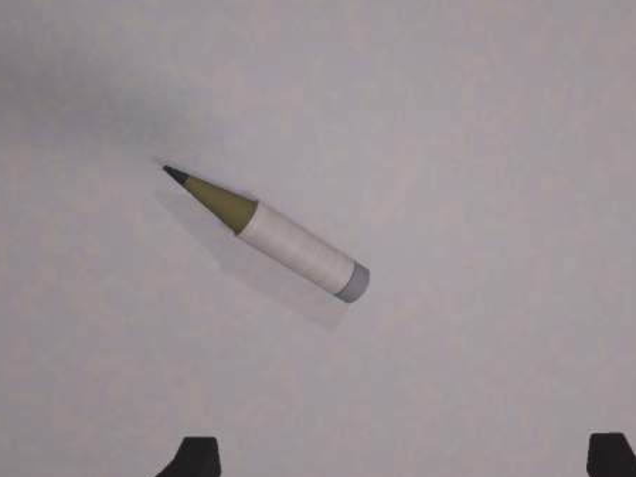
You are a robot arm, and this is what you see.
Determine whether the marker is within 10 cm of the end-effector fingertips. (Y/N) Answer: N
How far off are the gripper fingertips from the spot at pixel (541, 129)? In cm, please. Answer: Around 19.7 cm, I'd say.
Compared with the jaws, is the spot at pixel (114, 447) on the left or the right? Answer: That's left.
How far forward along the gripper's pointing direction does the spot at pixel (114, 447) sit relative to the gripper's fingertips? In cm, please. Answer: Around 11.6 cm to go.
